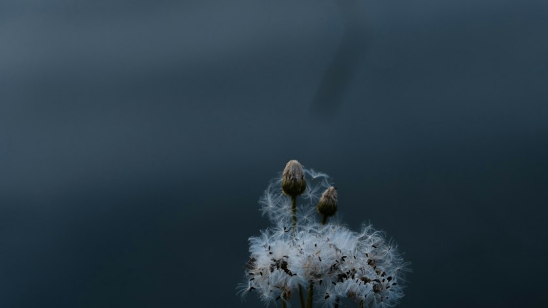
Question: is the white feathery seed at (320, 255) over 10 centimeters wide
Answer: no

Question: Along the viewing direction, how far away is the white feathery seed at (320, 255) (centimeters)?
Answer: 60.9 centimeters

